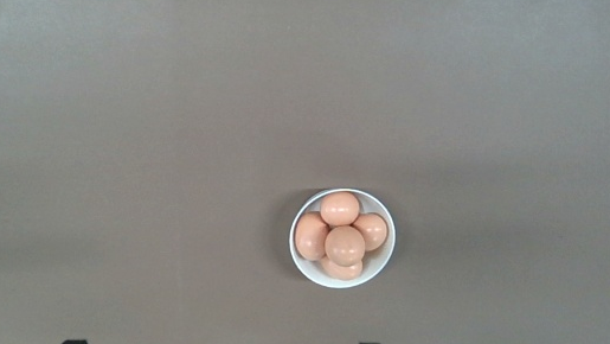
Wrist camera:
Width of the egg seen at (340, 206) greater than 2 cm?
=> Yes.
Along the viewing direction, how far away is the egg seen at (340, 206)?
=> 50.0 cm.
